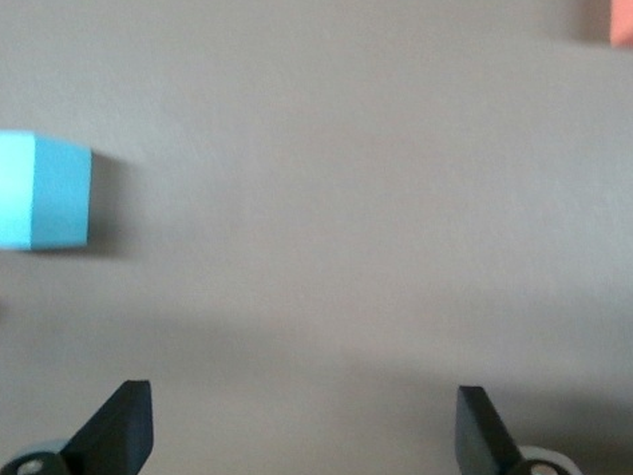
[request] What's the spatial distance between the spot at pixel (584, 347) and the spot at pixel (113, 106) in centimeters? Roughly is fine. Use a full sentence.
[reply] The spot at pixel (584, 347) and the spot at pixel (113, 106) sit about 33 cm from each other.
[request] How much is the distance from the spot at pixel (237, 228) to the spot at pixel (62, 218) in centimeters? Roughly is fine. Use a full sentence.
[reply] The spot at pixel (237, 228) and the spot at pixel (62, 218) sit about 10 cm from each other.
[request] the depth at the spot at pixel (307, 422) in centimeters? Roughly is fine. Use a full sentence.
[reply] The range from the camera to the spot at pixel (307, 422) is 32 cm.
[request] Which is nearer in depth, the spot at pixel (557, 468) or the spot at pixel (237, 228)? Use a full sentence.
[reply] Of the spot at pixel (557, 468) and the spot at pixel (237, 228), the lower depth value goes to the spot at pixel (557, 468).
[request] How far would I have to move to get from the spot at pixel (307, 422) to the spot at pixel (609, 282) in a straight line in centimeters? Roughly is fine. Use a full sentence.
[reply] The segment joining the spot at pixel (307, 422) and the spot at pixel (609, 282) has a length of 20 cm.
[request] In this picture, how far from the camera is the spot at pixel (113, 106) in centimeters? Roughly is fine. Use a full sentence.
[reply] The spot at pixel (113, 106) sits 33 cm from the camera.
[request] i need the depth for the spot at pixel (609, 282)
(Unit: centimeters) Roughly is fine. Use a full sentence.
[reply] Looking through the camera, the spot at pixel (609, 282) is about 31 cm away.
